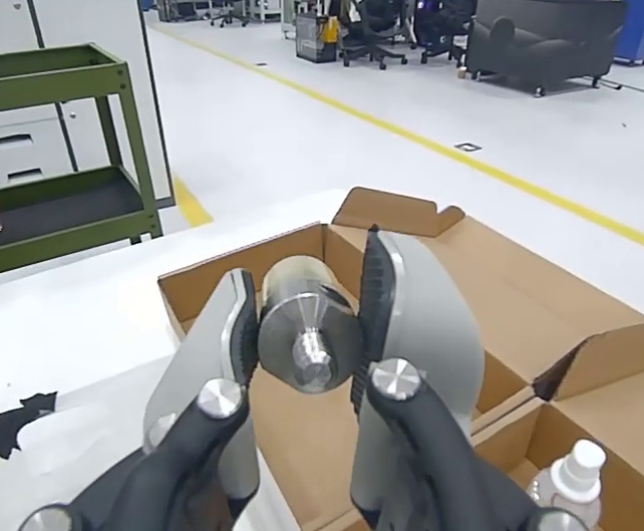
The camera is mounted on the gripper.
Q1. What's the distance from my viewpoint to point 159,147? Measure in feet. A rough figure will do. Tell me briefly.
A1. 7 ft from the camera.

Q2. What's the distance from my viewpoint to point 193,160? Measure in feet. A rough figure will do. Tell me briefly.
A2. 8 ft from the camera.

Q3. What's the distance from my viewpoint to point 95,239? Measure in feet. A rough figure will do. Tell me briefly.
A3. 3 ft from the camera.

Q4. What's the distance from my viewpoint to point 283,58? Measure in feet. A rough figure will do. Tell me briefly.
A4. 16 ft from the camera.

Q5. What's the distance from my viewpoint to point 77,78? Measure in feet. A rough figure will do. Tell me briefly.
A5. 3 ft from the camera.

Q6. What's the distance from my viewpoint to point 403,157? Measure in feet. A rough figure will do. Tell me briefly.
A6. 9 ft from the camera.

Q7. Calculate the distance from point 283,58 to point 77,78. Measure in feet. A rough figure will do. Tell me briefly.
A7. Roughly 14 ft.

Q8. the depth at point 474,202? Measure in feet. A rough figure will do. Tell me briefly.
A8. Approximately 7 ft.

